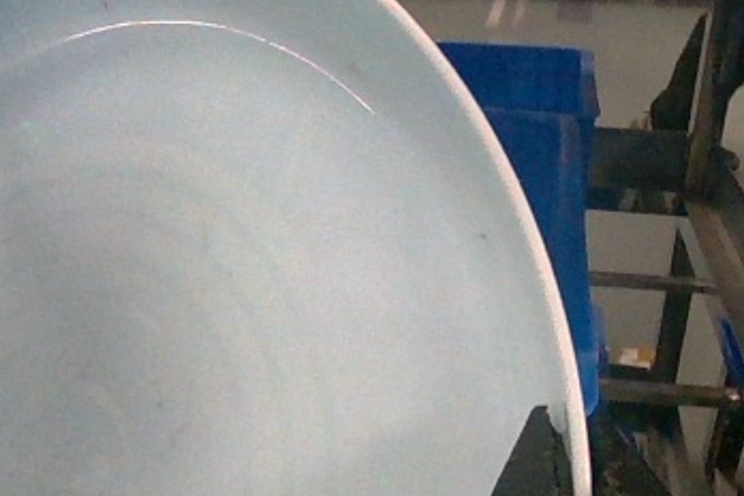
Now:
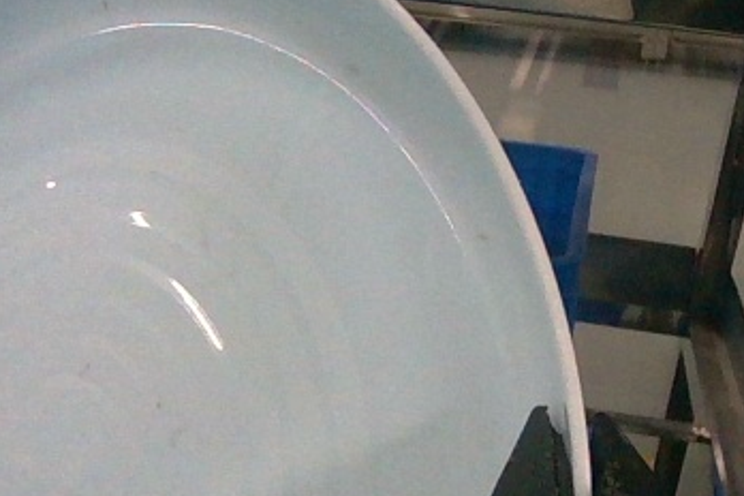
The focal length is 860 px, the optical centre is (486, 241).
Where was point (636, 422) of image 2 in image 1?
[639, 280]
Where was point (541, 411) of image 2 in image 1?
on the gripper
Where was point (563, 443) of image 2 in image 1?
on the gripper
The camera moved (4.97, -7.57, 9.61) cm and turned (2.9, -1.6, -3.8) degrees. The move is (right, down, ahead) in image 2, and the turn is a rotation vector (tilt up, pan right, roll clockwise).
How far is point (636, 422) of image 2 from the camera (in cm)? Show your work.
In image 1: (639, 280)
Lens distortion: small
Without the rotation = (639, 280) rotated by (-2.9, 1.6, 3.8) degrees = (660, 335)
Disparity in y = 335 - 422 = -87 px
Pixels from centre = 335 - 241 = 94 px
Depth = (focal length * move down - pixels from centre * move ahead) / disparity = (860 * (-7.57) - 94 * 9.61) / (-87) = (-6510.2 - 903.34) / (-87) = -7413.54 / (-87) = 85.2 cm
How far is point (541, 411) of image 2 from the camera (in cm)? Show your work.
In image 1: it moves with the camera, so can't triangulate
Estimated depth ~ 8.9 cm
